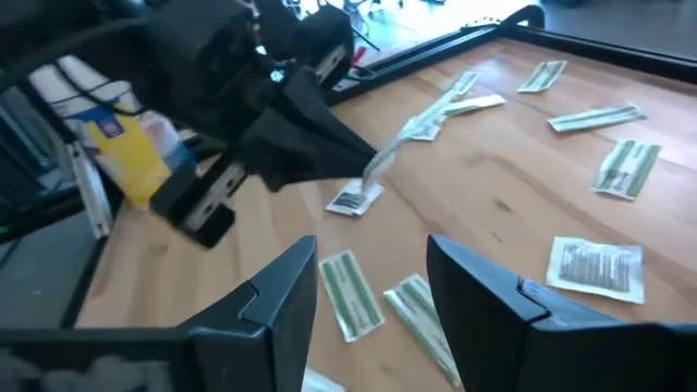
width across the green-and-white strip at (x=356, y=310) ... 33 millimetres
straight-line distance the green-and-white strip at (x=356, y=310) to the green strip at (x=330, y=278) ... 45 millimetres
